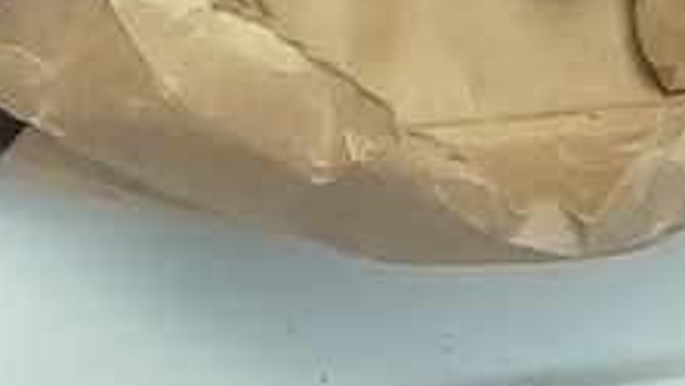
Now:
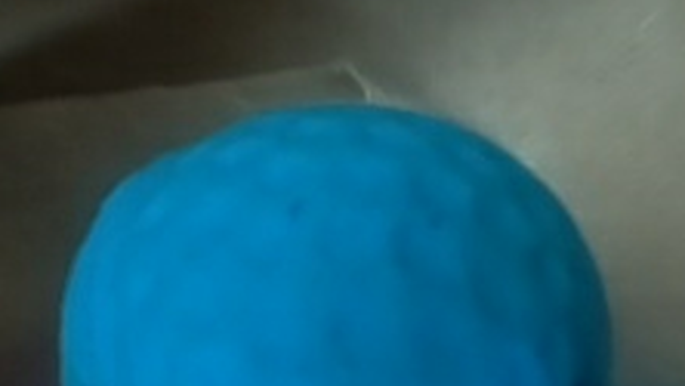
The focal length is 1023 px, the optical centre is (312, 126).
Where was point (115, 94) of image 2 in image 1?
out of view
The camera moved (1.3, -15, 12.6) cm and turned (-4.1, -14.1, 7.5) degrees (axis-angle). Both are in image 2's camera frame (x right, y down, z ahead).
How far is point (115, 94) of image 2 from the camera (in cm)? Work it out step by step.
Match in image 1: out of view, so can't triangulate
Depth by eye ≈ 14.9 cm
